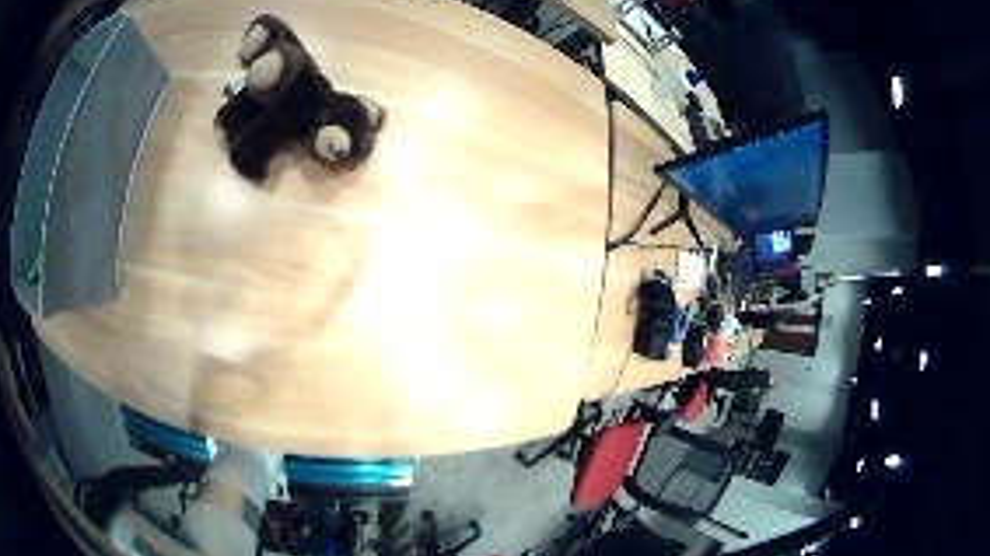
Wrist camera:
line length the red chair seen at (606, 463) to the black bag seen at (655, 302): 912 millimetres
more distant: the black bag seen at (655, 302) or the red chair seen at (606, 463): the red chair
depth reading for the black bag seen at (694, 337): 666 millimetres
